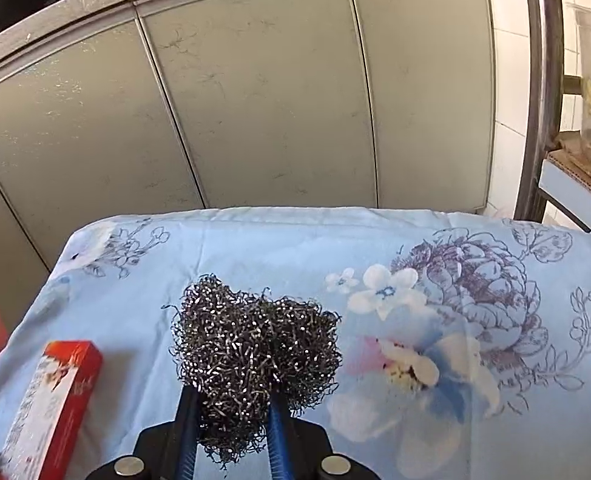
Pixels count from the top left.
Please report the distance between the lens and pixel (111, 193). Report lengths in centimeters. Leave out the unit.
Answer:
70
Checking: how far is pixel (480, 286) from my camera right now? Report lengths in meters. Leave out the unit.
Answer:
0.24
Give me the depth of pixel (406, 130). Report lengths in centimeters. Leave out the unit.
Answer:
83
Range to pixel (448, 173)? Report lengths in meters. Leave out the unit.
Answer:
0.93
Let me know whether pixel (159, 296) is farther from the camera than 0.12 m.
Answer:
yes
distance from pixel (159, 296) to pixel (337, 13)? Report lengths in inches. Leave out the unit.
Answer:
25
